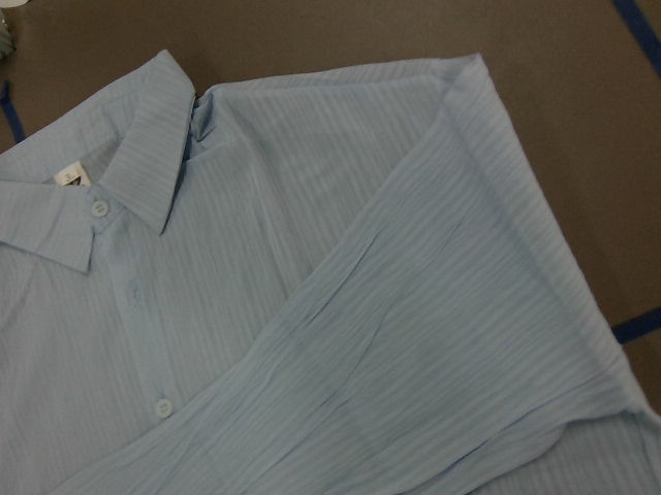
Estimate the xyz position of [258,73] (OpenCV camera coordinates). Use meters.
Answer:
(-0.050, -0.118, 0.325)

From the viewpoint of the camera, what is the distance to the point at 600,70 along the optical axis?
269 mm

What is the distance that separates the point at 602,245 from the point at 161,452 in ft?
0.98

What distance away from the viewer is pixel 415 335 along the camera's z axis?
0.919 feet

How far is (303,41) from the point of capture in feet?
1.04

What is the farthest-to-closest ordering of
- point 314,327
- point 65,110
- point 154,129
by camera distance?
point 65,110
point 154,129
point 314,327

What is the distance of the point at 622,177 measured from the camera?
26.1cm

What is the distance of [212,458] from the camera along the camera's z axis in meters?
0.31

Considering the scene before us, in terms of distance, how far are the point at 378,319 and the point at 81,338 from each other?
8.50 inches

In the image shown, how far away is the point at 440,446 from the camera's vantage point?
0.27m

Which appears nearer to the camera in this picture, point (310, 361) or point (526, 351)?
point (526, 351)

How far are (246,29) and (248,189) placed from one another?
0.11 meters

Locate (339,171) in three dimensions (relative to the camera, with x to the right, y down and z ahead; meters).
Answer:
(0.005, -0.047, 0.303)

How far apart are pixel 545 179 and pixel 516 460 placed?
0.511 ft

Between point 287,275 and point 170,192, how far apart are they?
4.11 inches

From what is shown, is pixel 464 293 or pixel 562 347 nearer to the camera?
pixel 562 347

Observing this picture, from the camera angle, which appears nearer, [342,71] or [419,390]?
[419,390]

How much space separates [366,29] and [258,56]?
7.5 centimetres

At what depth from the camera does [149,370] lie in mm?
324

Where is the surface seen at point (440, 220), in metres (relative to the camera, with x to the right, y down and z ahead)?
(0.064, -0.015, 0.283)

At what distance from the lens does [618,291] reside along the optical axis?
0.26 metres

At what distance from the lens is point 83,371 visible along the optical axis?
0.34 meters

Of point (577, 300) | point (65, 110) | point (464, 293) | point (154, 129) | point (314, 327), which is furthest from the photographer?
point (65, 110)
